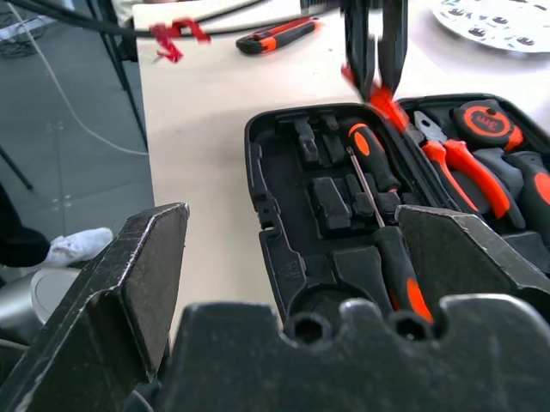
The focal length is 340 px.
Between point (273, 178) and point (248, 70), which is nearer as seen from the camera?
point (273, 178)

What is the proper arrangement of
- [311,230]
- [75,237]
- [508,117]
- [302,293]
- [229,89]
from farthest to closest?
[75,237] → [229,89] → [508,117] → [311,230] → [302,293]

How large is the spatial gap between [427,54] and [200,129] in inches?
12.44

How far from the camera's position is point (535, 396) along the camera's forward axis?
0.134 feet

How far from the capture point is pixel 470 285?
68 mm

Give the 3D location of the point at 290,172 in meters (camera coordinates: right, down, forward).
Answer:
(0.018, -0.028, 0.306)

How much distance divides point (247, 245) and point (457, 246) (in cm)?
20.4

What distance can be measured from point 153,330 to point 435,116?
1.140 feet

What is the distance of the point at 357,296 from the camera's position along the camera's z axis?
226mm

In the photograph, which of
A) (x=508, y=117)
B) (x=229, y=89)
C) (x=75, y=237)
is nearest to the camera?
(x=508, y=117)

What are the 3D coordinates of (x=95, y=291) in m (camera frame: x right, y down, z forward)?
(-0.030, 0.015, 0.058)

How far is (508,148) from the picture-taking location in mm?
315

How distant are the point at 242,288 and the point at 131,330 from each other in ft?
0.61

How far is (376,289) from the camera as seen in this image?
8.83 inches

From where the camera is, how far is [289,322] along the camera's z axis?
5.2cm

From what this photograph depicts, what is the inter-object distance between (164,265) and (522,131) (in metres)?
0.37

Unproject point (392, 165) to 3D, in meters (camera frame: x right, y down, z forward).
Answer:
(0.108, -0.035, 0.301)

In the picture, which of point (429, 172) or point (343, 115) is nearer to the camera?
point (429, 172)

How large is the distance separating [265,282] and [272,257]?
0.02 m

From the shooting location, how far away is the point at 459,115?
332mm

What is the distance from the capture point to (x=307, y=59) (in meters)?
0.44

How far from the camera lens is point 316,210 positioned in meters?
0.28

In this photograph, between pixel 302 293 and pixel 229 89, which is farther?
pixel 229 89
